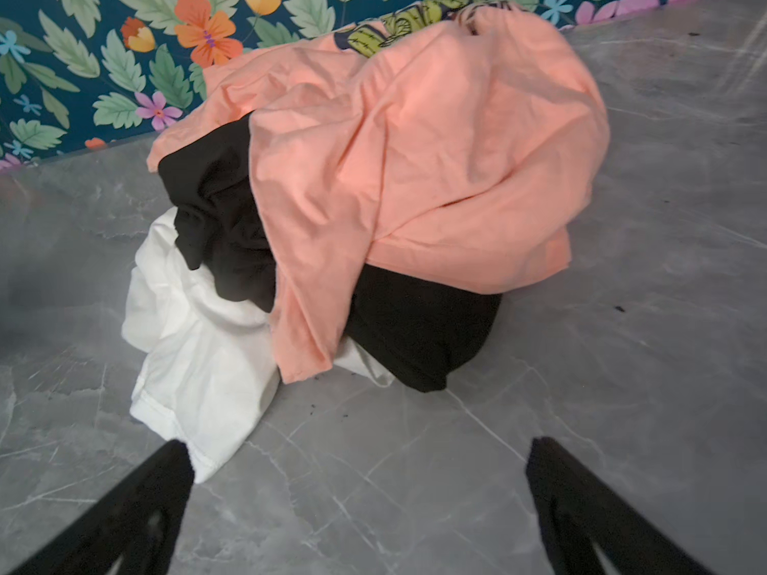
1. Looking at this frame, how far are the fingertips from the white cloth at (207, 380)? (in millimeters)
Approx. 184 millimeters
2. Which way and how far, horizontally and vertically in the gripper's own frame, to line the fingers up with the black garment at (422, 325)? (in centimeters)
4.0 centimeters right and 3.4 centimeters down
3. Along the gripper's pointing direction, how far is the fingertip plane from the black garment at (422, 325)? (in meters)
Approx. 0.099 meters
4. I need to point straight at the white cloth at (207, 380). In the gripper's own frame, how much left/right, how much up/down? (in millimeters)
103 millimeters left and 94 millimeters down
